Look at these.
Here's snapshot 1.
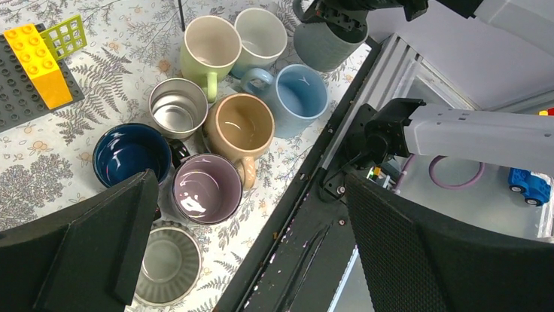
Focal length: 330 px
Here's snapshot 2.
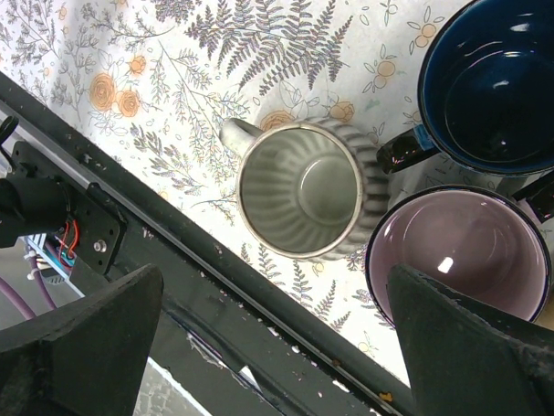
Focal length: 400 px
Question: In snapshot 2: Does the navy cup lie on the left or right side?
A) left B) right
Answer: B)

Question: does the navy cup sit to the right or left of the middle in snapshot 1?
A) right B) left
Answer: B)

